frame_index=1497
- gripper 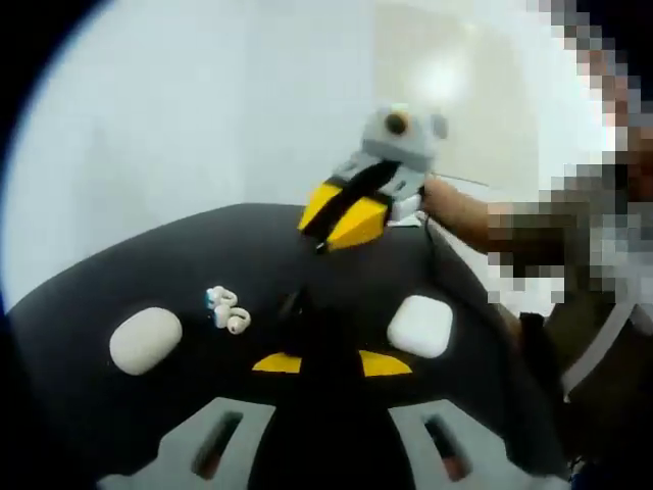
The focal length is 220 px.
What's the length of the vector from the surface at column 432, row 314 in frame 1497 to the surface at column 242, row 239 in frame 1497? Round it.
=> approx. 13 in
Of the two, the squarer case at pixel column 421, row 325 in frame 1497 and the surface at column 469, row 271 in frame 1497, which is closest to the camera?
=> the squarer case at pixel column 421, row 325 in frame 1497
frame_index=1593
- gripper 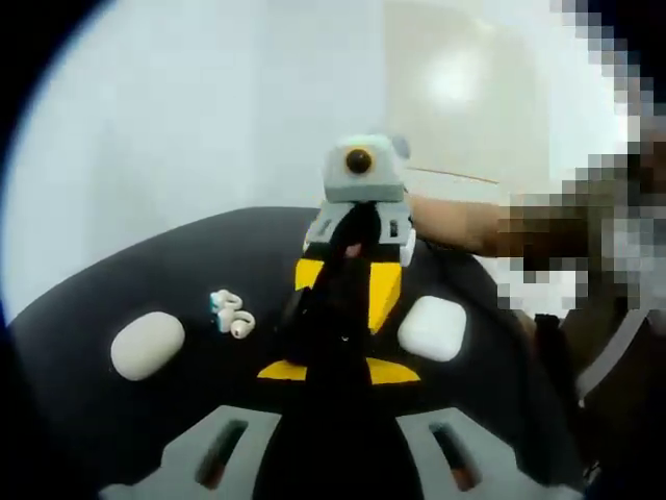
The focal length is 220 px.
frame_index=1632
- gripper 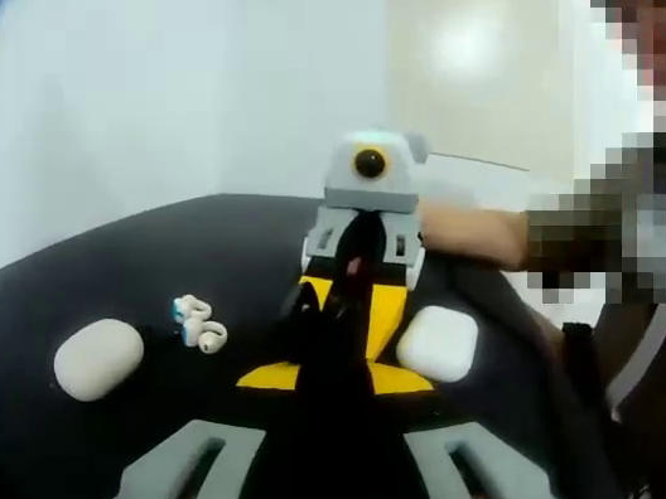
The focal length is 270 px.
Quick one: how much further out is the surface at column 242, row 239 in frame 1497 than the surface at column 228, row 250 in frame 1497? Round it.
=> approx. 2 in
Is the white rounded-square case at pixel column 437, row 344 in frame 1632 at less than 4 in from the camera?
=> no
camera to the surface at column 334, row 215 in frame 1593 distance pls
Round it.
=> approx. 8 in
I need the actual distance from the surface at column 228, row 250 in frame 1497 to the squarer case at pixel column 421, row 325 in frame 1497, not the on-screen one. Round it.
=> approx. 11 in
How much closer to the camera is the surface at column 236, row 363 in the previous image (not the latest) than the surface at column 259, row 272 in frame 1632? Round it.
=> 5 in
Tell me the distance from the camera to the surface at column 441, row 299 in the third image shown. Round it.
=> approx. 9 in
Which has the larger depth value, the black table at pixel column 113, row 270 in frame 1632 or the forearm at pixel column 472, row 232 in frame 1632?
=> the forearm
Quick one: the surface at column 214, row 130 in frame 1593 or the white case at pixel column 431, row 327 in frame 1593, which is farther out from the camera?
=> the surface at column 214, row 130 in frame 1593
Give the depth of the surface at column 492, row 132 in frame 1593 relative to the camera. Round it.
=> approx. 20 in
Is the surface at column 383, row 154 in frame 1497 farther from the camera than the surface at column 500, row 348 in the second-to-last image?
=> yes
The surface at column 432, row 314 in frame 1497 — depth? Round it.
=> approx. 6 in
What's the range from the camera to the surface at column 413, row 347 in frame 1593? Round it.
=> approx. 5 in
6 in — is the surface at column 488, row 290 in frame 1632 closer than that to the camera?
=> no
